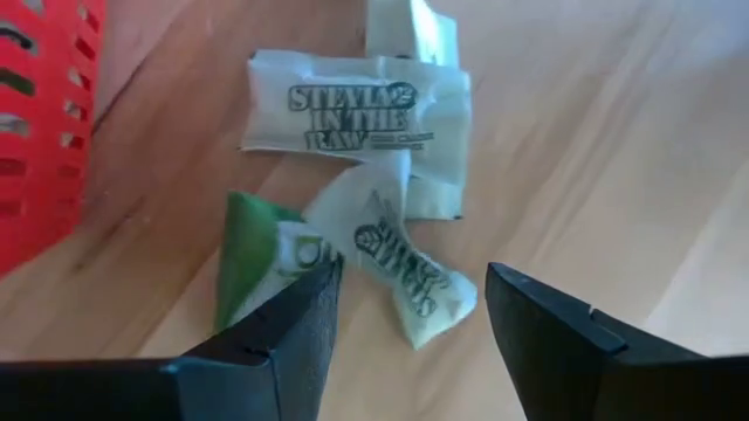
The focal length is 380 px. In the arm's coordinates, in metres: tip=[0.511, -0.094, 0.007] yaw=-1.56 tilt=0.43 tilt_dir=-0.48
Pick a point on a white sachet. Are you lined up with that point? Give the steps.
White sachet: pixel (404, 260)
Spot straight below the gripper: (415, 276)
Offset right in the picture ≈ -0.004 m
Offset up in the picture ≈ 0.005 m
Picture right, in the arm's axes = (cos(yaw), sin(yaw)) = (cos(-1.56), sin(-1.56)) = (0.011, -1.000)
Picture up, in the arm's axes = (-sin(yaw), cos(yaw)) = (1.000, 0.011)
Move = offset right · picture right + offset up · picture up = -0.004 · (0.011, -1.000) + 0.005 · (1.000, 0.011) = (0.005, 0.004) m
Target = tip + move = (0.511, -0.094) + (0.005, 0.004) = (0.516, -0.090) m
Length of the move = √(0.005² + 0.004²) = 0.006 m
Lined up (within 0.02 m)? 0.006 < 0.02, so yes
